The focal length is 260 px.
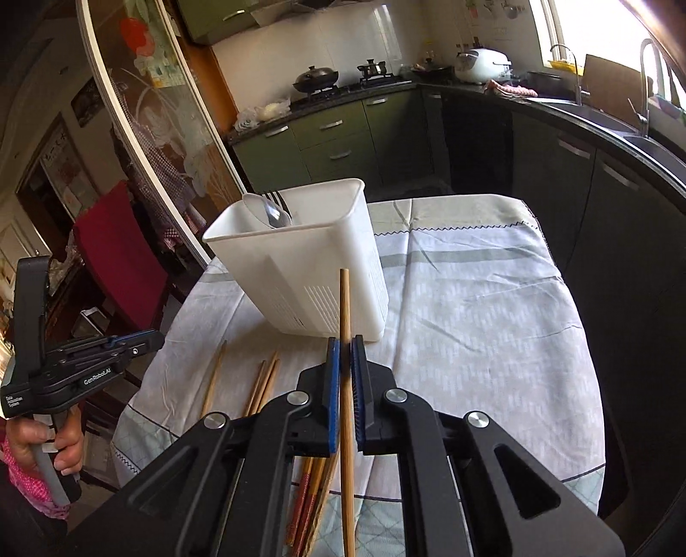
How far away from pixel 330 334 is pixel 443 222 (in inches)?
9.55

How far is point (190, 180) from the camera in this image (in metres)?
0.965

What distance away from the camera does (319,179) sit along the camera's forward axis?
1690 mm

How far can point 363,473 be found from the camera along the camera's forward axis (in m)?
0.183

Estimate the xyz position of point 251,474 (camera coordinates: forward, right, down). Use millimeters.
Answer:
(43, -19, 41)

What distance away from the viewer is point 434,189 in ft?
5.533

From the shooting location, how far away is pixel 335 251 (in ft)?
0.589

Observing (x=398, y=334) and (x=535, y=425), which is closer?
(x=535, y=425)

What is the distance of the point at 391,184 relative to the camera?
70.23 inches

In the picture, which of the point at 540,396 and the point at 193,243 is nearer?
the point at 540,396

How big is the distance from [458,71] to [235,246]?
154.1 cm

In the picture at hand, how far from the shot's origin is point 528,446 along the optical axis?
0.488 feet

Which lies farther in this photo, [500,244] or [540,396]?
[500,244]

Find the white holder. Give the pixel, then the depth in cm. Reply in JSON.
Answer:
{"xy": [300, 266], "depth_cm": 20.1}

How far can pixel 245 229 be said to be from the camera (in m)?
0.253

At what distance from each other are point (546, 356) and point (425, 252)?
20.6 cm

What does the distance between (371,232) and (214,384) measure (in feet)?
0.862

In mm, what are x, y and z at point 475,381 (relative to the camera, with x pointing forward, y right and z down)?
(210, 125, 92)
